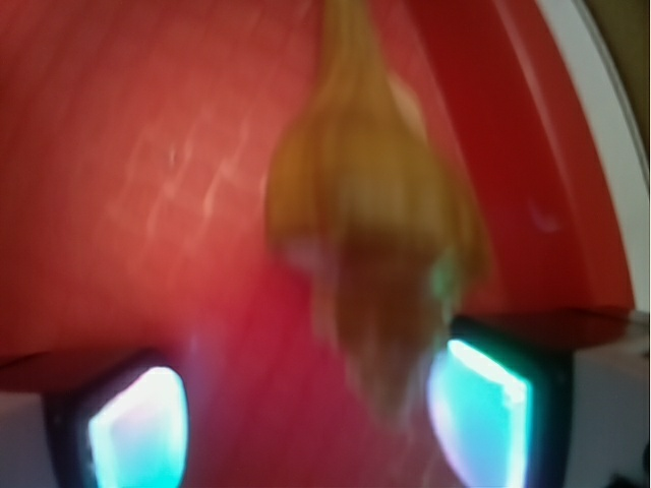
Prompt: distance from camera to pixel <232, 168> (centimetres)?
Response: 7.6

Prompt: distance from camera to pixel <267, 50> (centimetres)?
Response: 7.8

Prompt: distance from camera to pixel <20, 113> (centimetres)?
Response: 6.9

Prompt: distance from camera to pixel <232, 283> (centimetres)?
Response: 7.0

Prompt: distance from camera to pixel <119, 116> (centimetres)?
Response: 7.3

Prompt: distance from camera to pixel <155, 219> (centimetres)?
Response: 7.4

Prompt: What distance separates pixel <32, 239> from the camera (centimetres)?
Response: 7.0

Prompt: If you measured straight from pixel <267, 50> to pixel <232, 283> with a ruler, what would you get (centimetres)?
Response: 5.5

